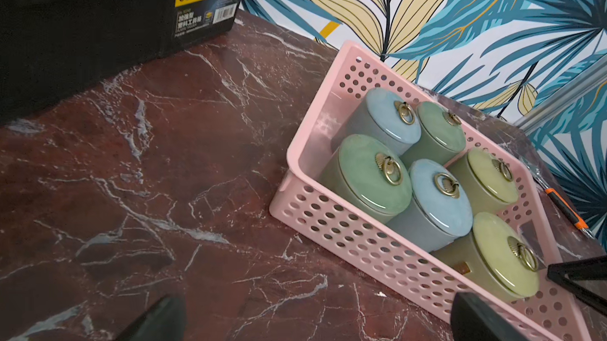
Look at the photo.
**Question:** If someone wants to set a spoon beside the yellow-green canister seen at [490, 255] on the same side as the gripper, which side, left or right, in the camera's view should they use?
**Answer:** Left.

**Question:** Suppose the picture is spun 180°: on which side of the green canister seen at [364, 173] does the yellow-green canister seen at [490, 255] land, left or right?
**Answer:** Left.

